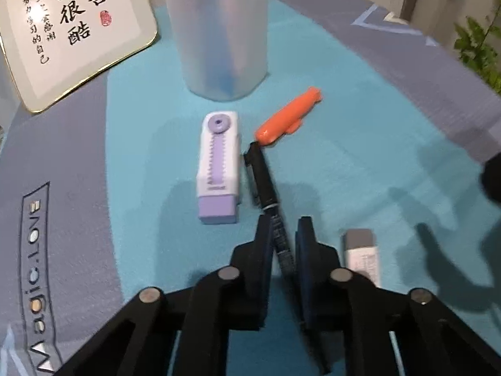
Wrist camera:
[request] Wedging a spacer between the grey-and-white eraser and the purple-and-white correction tape, should it be placed just left or right of the grey-and-white eraser in the image?
[reply] left
[request] If a detector's box slid from the grey-and-white eraser onto the purple-and-white correction tape by mistake, did it slide left or right?
[reply] left
